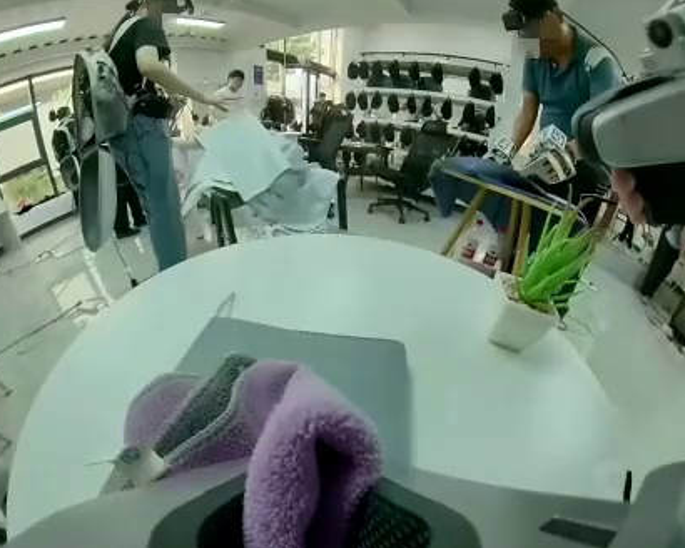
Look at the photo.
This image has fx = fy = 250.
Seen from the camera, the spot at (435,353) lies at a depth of 18.8 cm.
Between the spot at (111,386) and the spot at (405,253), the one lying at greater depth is the spot at (405,253).
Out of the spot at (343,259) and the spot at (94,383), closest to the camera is the spot at (94,383).
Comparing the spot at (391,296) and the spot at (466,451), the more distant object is the spot at (391,296).
